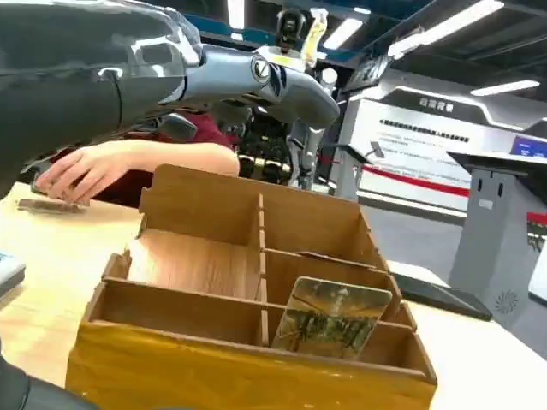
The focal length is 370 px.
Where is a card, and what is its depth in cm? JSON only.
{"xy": [335, 310], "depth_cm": 16.8}
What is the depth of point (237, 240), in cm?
30.6
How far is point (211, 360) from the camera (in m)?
0.160
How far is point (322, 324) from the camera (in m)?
0.174
